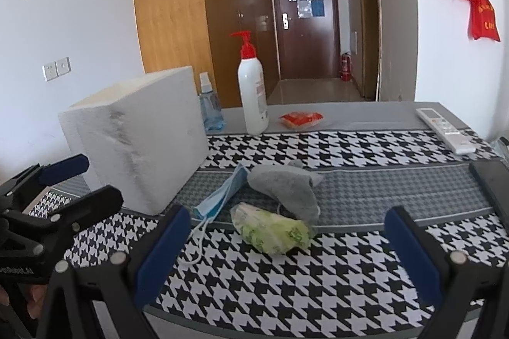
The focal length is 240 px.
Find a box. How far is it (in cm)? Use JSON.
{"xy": [140, 140], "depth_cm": 24.4}
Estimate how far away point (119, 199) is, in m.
0.12
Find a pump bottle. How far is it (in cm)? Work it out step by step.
Pixel: (251, 93)
Edges: (245, 30), (257, 135)
Size in pixels = sqrt((257 - 245)^2 + (135 - 30)^2) = 106 px
True size: about 20.3 cm
Distance from the camera = focal length * true size / size in pixels = 240 * 20.3 / 106 = 46.0 cm
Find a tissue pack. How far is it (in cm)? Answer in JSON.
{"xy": [271, 232], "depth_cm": 20.3}
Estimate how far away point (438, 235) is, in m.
0.21
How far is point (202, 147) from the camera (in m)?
0.39
